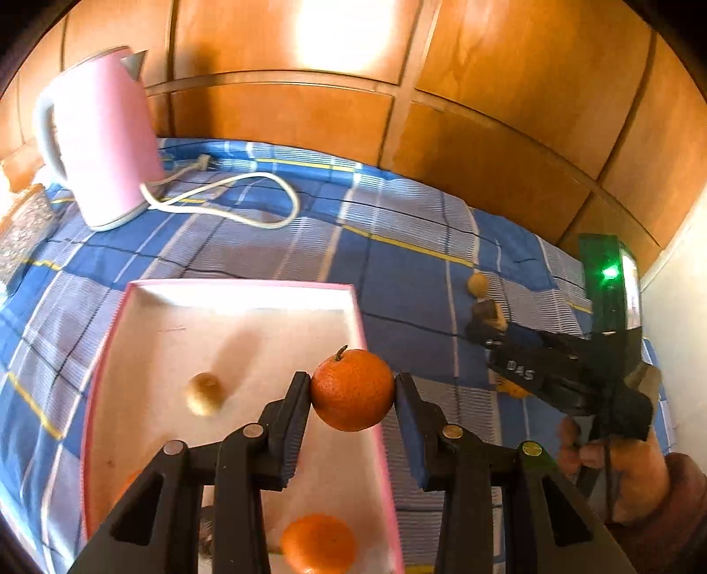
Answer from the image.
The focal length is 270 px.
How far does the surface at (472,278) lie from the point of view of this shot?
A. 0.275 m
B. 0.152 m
A.
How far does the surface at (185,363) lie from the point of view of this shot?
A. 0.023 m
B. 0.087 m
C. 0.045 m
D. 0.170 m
D.
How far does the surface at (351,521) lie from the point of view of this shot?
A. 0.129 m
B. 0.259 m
A.
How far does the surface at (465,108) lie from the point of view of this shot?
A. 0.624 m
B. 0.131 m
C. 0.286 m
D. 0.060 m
C.
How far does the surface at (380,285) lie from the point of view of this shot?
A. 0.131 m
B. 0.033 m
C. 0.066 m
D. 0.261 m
D.
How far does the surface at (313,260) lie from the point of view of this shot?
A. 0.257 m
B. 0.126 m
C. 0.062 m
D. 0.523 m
A.
